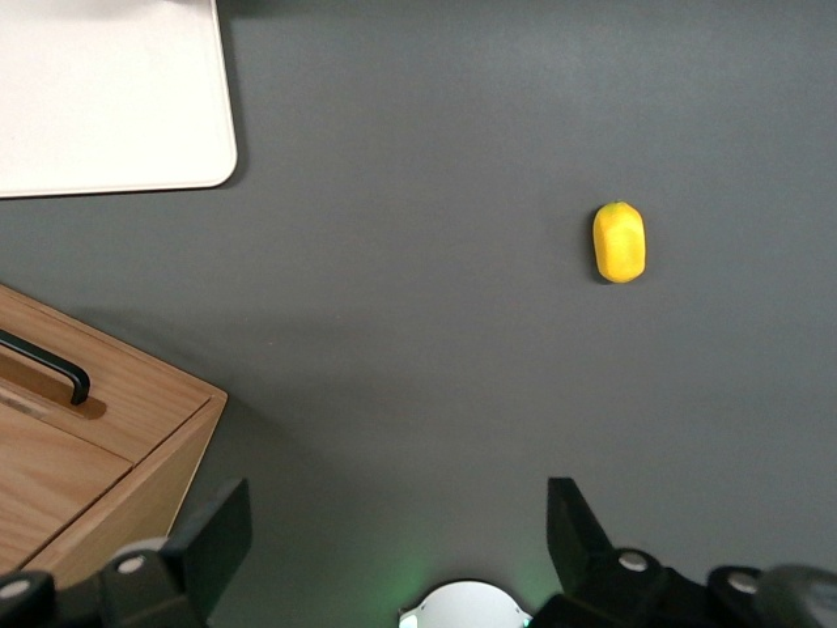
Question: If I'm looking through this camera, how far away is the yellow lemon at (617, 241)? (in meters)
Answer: The yellow lemon at (617, 241) sits about 0.487 meters away.

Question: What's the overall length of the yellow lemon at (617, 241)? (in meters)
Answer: Around 0.082 meters long.

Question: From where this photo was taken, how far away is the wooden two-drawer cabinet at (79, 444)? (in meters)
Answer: Maybe 0.426 meters.

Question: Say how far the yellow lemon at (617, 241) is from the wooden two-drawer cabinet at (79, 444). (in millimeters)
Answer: Close to 519 millimeters.

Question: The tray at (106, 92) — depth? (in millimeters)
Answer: I'd estimate 507 millimeters.

